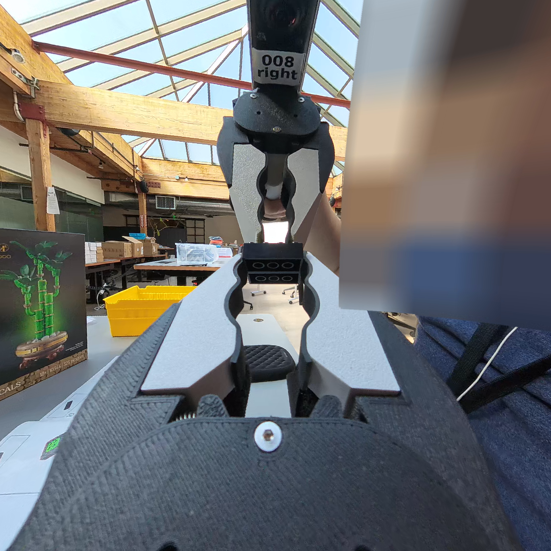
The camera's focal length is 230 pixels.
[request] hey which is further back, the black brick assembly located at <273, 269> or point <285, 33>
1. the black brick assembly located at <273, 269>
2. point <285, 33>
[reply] 2
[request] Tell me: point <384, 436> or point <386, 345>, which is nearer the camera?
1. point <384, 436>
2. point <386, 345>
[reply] 1
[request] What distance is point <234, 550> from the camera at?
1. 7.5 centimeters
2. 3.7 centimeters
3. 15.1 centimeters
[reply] 2
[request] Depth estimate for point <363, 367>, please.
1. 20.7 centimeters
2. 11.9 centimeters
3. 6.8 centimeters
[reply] 3
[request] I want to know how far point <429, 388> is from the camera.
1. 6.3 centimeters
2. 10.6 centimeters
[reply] 1
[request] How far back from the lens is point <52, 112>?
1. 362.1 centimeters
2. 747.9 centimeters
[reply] 1
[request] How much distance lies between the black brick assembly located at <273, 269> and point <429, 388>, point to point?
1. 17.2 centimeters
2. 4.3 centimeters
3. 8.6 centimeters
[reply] 3
